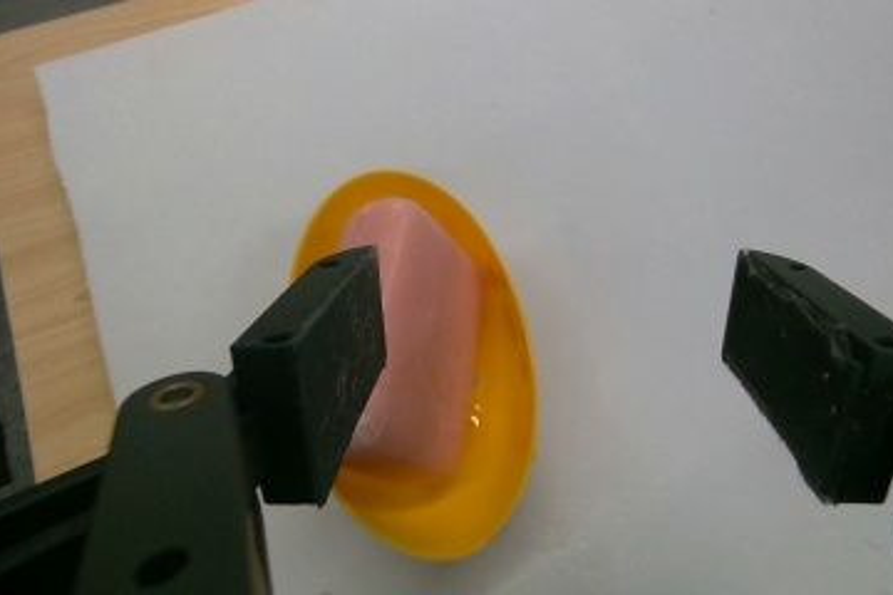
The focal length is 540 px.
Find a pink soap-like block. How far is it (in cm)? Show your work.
Position in the image: (410, 432)
Edge pixels: (409, 201), (415, 466)
Apparent span = √((415 - 409)² + (466 - 201)²) = 265 px
Real span ≈ 8.0 cm
Depth = focal length · real span / apparent span = 540 · 8.0 / 265 = 16.3 cm
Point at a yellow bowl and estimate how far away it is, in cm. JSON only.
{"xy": [435, 514], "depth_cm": 15.7}
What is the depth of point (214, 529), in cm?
5.3
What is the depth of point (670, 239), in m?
0.25
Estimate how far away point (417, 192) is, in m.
0.19
